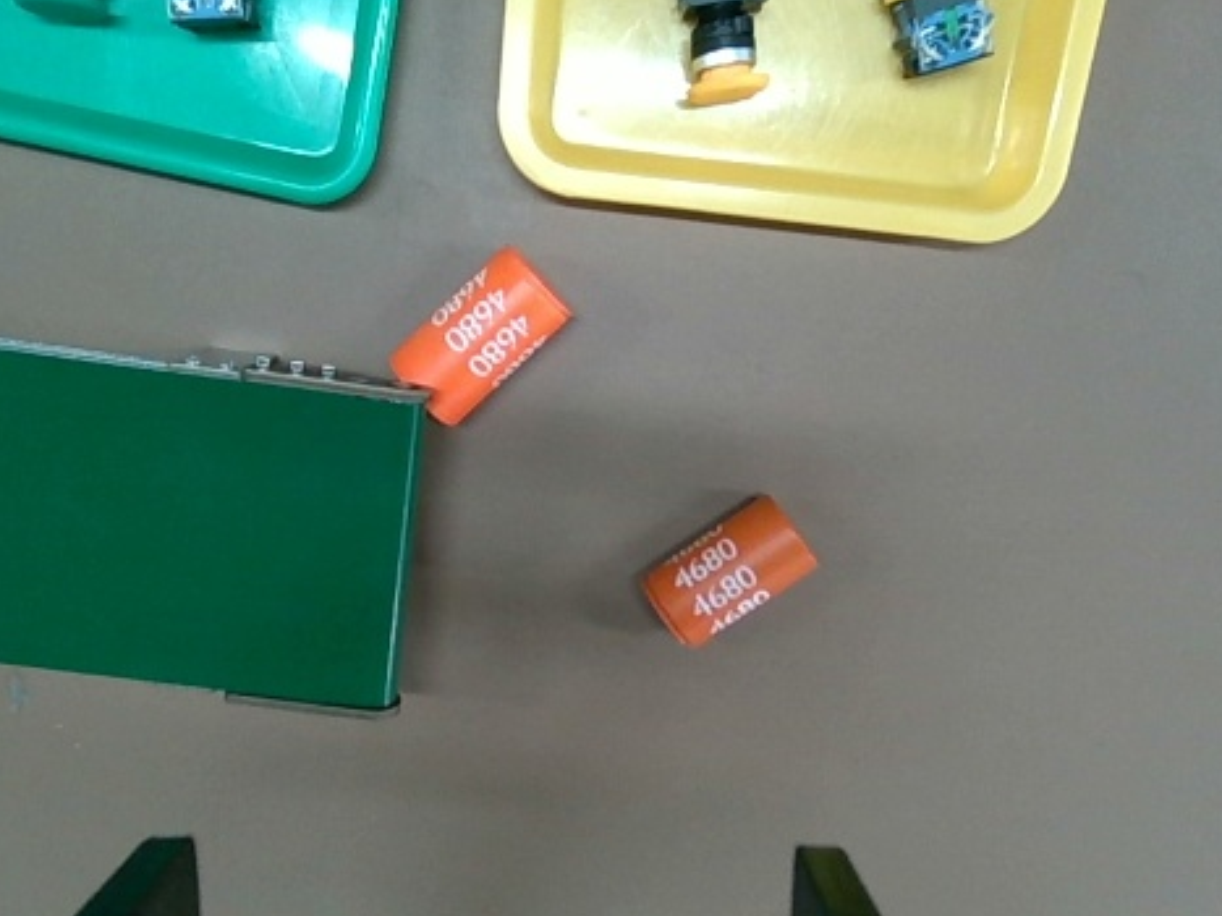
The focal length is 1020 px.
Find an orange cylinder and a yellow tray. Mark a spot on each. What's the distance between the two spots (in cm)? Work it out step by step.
Orange cylinder: pixel (749, 556), depth ≈ 51.1 cm
Yellow tray: pixel (959, 155), depth ≈ 49.0 cm
Gap across the image ≈ 21.9 cm
Depth gap = 51.1 - 49.0 = 2.1 cm
Distance = √(gap across the image² + depth gap²) = √(21.9² + 2.1²) = 22.0 cm
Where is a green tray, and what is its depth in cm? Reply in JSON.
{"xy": [270, 111], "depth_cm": 48.0}
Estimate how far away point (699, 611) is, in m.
0.52
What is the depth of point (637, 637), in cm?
55.3
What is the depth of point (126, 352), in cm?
50.8
